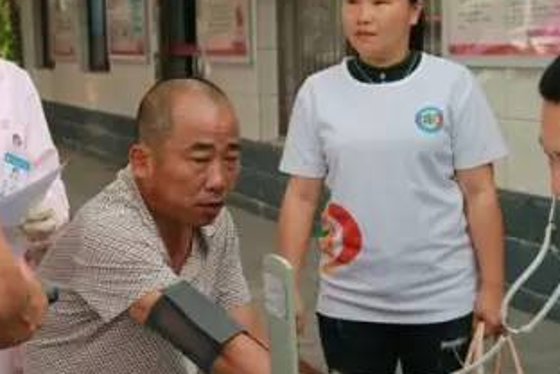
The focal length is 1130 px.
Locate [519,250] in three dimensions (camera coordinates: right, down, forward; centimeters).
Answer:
(110, 29, 527)

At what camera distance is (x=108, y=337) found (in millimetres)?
2111

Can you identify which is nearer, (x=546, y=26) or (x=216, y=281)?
(x=216, y=281)

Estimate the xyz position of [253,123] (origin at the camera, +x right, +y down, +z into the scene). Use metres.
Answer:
(-0.19, -0.46, 8.17)

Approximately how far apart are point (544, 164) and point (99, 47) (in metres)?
8.66

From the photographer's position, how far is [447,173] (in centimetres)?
296

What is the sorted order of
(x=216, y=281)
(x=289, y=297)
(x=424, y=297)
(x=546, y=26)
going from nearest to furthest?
(x=289, y=297)
(x=216, y=281)
(x=424, y=297)
(x=546, y=26)

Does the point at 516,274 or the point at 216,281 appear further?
the point at 516,274

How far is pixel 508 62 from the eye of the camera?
5.22m

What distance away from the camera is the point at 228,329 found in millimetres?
1851

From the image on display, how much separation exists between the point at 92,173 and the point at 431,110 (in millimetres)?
8807

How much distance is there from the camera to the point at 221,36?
8694 millimetres

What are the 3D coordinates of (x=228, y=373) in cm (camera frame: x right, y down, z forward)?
(-8, 31, 186)

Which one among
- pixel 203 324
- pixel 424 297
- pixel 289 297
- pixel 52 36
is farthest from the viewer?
pixel 52 36

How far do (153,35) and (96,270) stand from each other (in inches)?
344

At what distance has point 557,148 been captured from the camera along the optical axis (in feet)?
5.54

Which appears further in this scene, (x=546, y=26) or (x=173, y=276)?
(x=546, y=26)

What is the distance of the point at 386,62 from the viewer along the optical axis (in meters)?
3.00

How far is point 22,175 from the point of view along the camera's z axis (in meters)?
2.34

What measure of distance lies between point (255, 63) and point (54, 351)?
608cm

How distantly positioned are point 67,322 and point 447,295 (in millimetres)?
1175

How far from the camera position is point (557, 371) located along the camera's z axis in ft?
14.8

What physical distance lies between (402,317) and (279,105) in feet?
17.0
